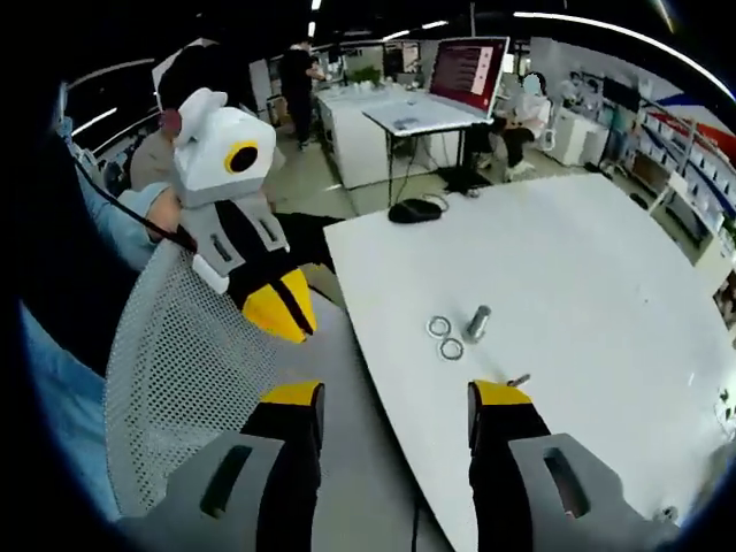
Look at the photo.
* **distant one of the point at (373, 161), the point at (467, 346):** point at (373, 161)
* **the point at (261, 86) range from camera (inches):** 130
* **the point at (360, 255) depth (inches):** 18
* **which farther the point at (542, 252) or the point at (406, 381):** point at (542, 252)
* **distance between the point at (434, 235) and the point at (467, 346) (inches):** 9
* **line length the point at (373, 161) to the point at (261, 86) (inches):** 151
